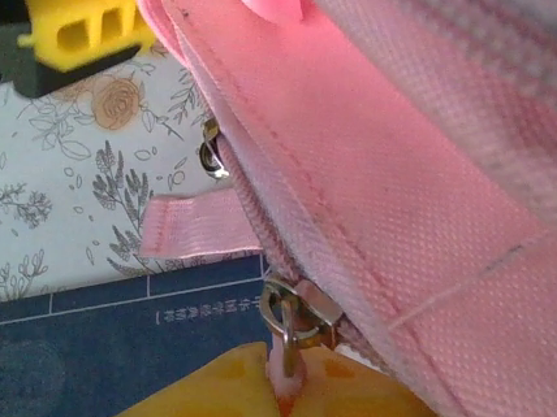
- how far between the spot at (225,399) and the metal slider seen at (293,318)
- 1.7 cm
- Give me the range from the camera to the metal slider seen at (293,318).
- 8.3 cm
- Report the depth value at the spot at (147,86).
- 23.9 cm
